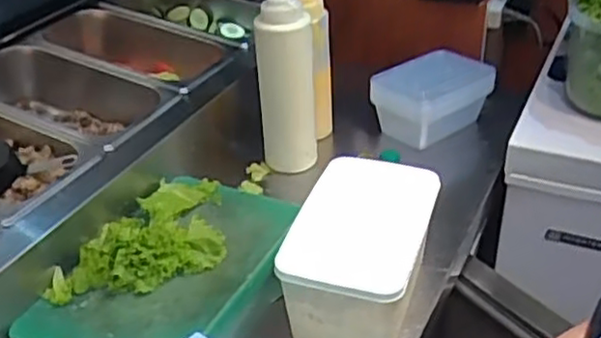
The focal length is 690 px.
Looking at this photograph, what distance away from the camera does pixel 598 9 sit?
943mm

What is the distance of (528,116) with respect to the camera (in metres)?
1.035

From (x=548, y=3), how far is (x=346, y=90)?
0.425 meters

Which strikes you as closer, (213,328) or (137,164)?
(213,328)

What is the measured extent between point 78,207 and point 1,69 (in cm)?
37.1

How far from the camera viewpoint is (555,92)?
1.098 metres

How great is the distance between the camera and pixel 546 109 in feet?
3.461

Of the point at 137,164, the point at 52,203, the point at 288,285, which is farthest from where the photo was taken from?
the point at 137,164

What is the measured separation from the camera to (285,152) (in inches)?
40.35

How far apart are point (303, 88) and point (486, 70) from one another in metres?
0.301

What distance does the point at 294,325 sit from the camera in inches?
28.17

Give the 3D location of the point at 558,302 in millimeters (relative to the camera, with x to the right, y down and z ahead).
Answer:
(371, 194, 1023)

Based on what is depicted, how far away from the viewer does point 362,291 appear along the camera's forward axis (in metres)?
0.646

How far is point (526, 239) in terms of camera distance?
40.31 inches

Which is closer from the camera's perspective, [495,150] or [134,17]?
[495,150]

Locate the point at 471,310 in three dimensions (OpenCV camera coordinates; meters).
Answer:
(0.217, 0.181, 0.898)

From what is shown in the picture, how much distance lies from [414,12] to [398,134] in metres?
0.365

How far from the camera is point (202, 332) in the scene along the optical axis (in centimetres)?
70.8

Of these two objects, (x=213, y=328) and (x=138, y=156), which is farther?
(x=138, y=156)

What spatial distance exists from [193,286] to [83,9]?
0.641 metres

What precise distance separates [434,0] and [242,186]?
584 millimetres

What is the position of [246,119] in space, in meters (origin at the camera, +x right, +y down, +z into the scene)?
(-0.085, -0.078, 1.089)

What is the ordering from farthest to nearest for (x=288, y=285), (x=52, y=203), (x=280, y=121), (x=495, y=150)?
(x=495, y=150), (x=280, y=121), (x=52, y=203), (x=288, y=285)
